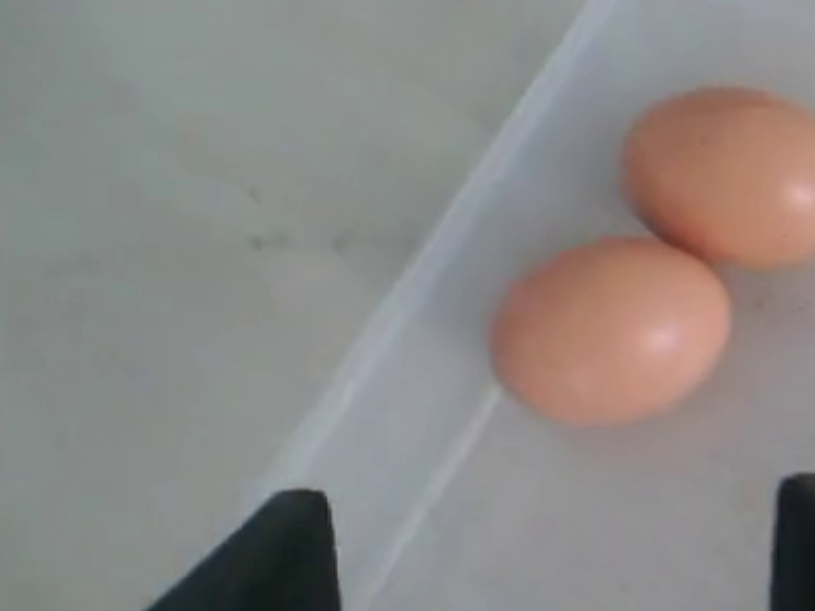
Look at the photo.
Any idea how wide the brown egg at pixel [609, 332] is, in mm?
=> Something like 55 mm.
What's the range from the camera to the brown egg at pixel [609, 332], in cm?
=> About 22.9 cm.
